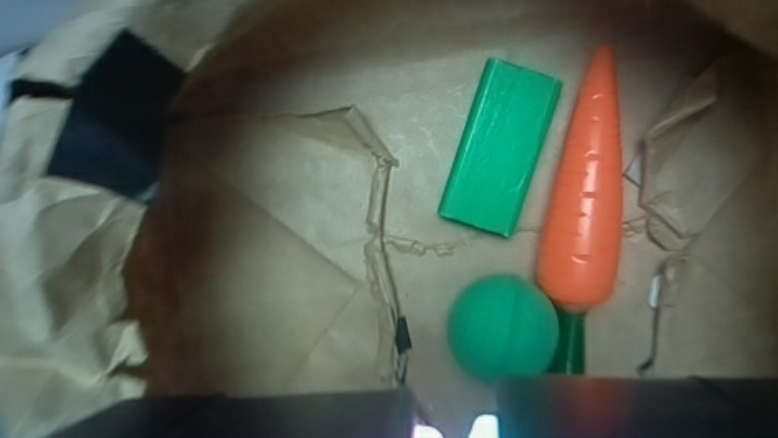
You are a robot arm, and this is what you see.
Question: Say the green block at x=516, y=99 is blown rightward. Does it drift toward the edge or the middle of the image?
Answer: the edge

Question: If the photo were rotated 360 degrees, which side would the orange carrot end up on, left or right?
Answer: right

